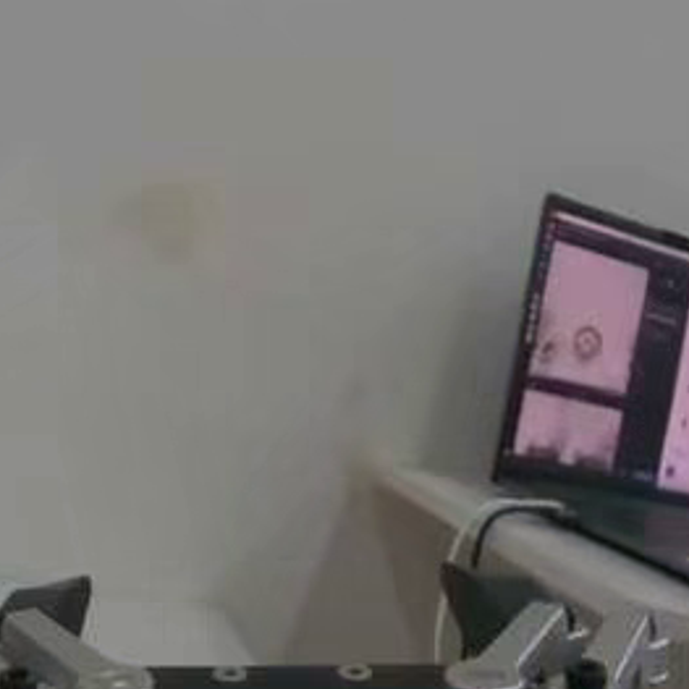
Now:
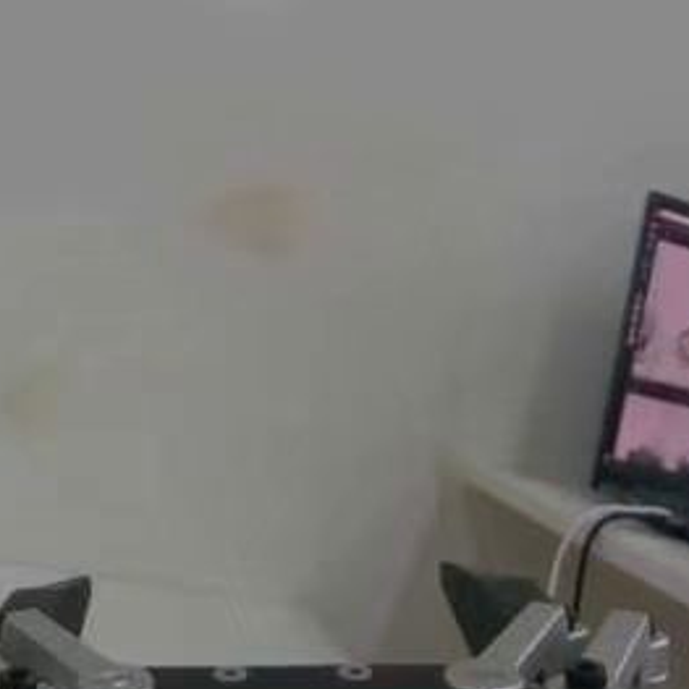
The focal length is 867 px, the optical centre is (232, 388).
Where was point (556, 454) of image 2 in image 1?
[457, 450]
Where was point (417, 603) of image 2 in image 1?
[327, 601]
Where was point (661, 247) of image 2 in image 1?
[557, 248]
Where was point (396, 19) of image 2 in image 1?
[301, 21]
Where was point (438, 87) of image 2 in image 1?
[343, 90]
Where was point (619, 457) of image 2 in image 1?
[518, 451]
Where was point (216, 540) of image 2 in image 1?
[125, 541]
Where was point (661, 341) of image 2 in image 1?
[558, 339]
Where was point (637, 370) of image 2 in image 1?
[535, 367]
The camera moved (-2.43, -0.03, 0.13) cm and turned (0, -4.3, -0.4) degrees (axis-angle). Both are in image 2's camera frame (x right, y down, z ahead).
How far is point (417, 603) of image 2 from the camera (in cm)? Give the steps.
Same point in image 1: (327, 601)
Lens distortion: small
With the camera's turn undone = (327, 601) rotated by (0, 4.3, 0.4) degrees = (392, 604)
Shift in x = 392 − 417 = -25 px
Pixels from centre = 392 − 232 = 160 px
Depth = (focal length × move right − pixels from centre × move ahead) ÷ shift = (867 × (-2.43) − 160 × 0.13) ÷ (-25) = (-2106.81 − 20.8) ÷ (-25) = -2127.61 ÷ (-25) = 85.1 cm
